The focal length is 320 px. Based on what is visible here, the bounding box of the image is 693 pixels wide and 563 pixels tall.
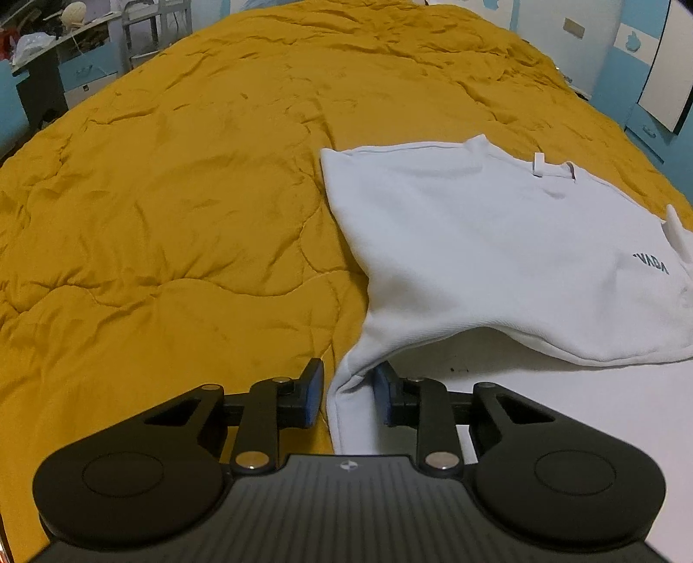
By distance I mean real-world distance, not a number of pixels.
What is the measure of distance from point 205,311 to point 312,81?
1.509 feet

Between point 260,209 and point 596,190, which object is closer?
point 260,209

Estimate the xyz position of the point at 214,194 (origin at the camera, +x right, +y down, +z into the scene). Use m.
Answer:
(-0.111, -0.078, 0.244)

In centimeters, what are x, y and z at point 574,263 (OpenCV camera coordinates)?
(20.1, -2.2, 23.3)

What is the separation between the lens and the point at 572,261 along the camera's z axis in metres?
0.23

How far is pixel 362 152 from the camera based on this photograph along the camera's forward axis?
0.30 m

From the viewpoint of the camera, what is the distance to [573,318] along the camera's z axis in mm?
181

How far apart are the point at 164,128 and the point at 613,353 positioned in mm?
517

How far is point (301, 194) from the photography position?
25.6cm

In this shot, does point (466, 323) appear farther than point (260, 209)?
No

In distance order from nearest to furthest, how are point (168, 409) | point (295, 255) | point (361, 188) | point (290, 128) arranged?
1. point (168, 409)
2. point (295, 255)
3. point (361, 188)
4. point (290, 128)

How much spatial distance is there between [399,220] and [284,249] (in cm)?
8.6

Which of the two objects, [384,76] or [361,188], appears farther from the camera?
[384,76]

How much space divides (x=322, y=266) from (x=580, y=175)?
1.345 feet

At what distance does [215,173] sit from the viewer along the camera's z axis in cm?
26.2

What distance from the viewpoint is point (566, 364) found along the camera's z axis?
17.0cm

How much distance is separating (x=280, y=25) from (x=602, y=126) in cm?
101.4

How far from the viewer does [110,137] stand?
1.023 ft

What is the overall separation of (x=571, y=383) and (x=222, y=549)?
20.7cm

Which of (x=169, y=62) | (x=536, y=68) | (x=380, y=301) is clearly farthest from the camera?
(x=536, y=68)

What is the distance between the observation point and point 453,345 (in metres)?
0.17

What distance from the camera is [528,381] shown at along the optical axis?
0.530 feet

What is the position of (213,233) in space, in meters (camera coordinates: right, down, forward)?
(-0.098, -0.040, 0.218)
